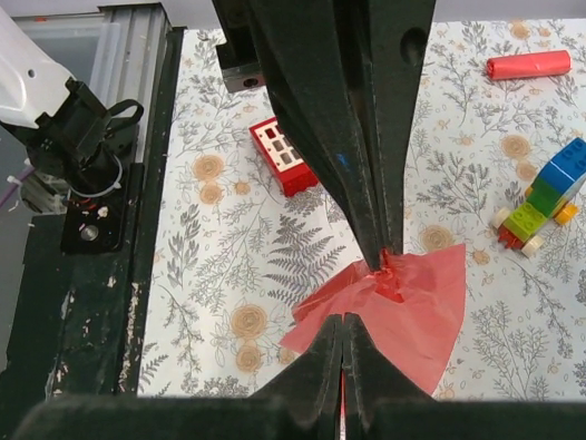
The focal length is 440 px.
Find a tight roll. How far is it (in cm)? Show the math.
Position in the image: (549, 62)
Endpoints: (486, 69), (571, 61)
Size in the image = √((571 - 486)² + (69 - 61)²) = 85 px
Real size ≈ 12.4 cm
Distance from the camera = focal length · real size / size in the image = 440 · 12.4 / 85 = 64.2 cm
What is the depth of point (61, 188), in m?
0.537
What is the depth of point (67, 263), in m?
0.507
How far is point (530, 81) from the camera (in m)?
0.627
